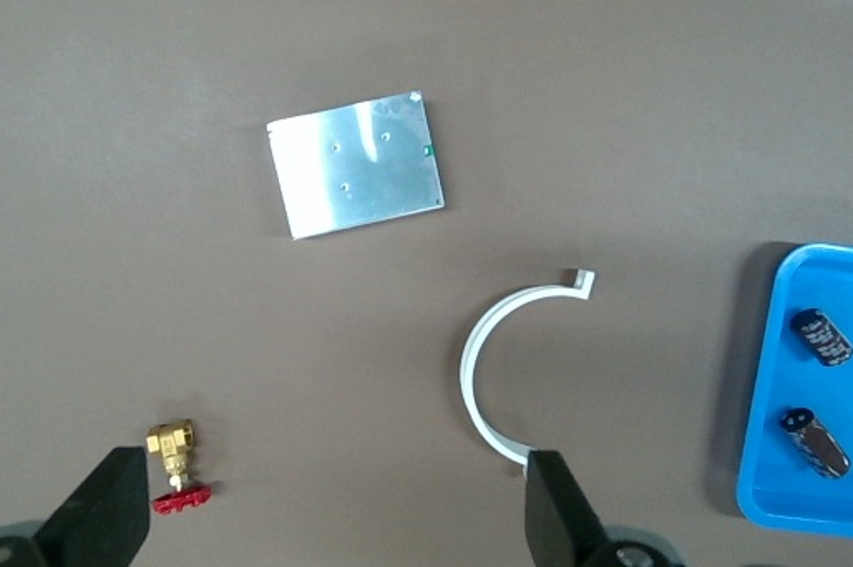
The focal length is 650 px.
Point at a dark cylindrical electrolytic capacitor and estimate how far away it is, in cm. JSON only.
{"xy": [812, 325], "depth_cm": 56.5}
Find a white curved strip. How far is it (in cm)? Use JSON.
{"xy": [506, 446], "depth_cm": 57.3}
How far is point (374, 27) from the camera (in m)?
0.562
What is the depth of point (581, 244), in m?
0.584
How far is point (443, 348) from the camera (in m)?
0.589
